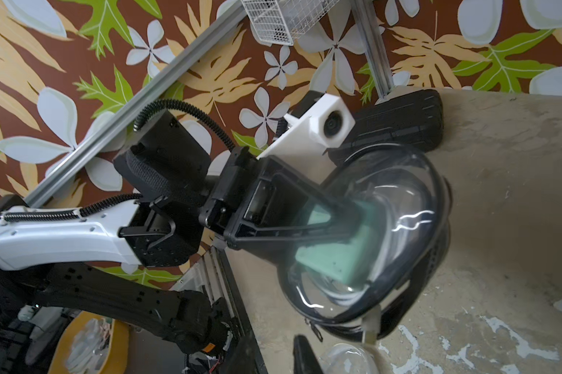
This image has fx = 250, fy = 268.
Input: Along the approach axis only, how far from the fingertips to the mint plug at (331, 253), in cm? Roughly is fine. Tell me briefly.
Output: Roughly 5cm.
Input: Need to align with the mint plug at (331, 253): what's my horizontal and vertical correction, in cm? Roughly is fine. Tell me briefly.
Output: You'd go 3cm to the right and 0cm up.
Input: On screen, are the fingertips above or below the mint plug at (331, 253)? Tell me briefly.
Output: In the shot, the fingertips are below the mint plug at (331, 253).
